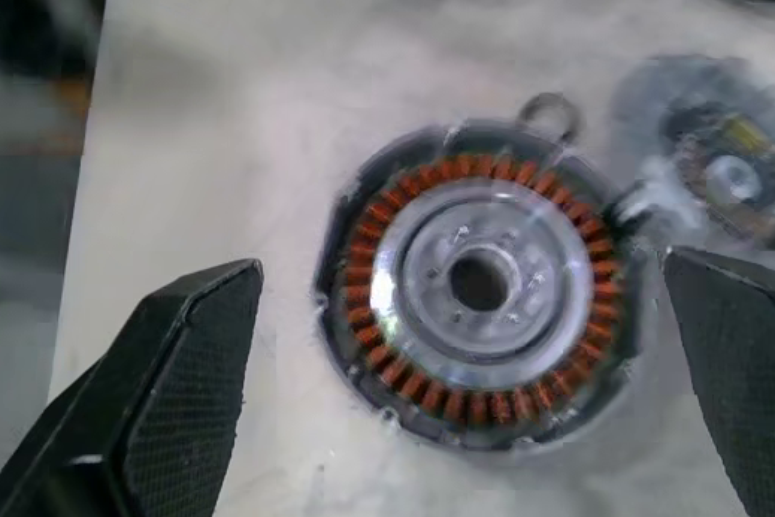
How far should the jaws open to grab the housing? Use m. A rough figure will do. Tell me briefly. Roughly 0.09 m.
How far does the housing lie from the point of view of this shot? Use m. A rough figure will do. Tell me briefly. It's roughly 0.17 m from the lens.
